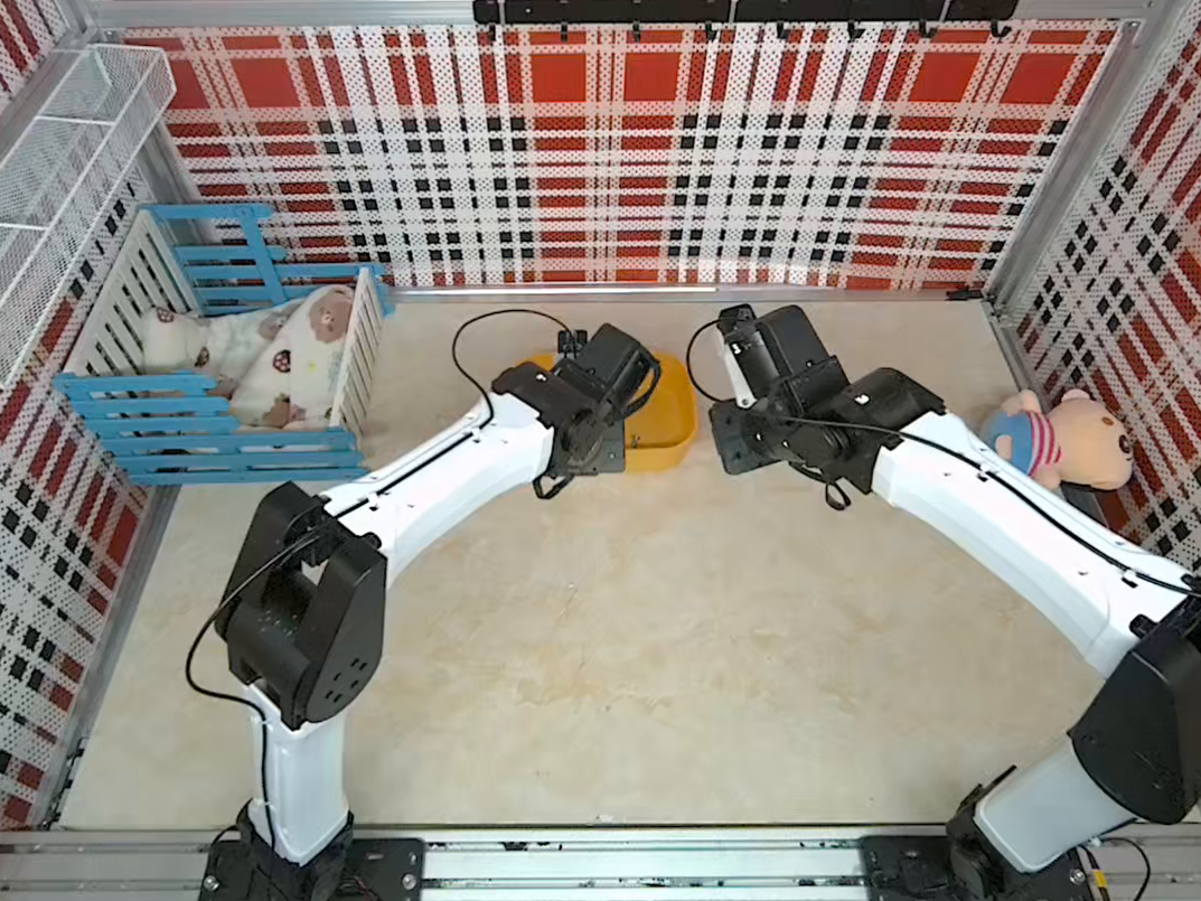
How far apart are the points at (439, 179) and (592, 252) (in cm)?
26.0
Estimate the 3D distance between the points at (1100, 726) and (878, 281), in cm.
89.7
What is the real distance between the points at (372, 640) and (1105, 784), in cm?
44.7
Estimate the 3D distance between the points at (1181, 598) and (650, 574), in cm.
57.3
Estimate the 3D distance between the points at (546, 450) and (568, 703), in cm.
37.0
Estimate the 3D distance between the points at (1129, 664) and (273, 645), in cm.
48.0
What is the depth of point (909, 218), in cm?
119.4
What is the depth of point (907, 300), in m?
1.265
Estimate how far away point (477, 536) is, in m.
0.995
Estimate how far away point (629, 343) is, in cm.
70.9
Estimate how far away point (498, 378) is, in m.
0.646
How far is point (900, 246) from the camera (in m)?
1.233
